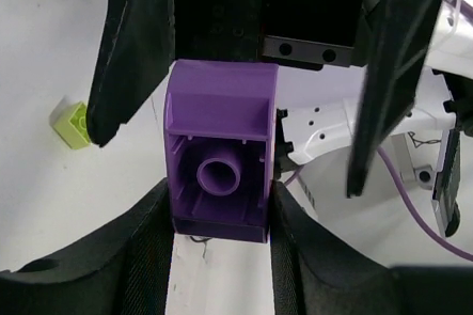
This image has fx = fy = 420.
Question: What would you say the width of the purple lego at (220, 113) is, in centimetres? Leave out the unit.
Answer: 3.0

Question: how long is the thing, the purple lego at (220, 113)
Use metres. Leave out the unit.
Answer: 0.054

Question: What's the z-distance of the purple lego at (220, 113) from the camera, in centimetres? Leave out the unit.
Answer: 11.3

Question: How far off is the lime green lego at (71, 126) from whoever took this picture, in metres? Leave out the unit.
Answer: 0.378

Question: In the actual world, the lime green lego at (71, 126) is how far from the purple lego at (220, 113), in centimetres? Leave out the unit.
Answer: 30.3

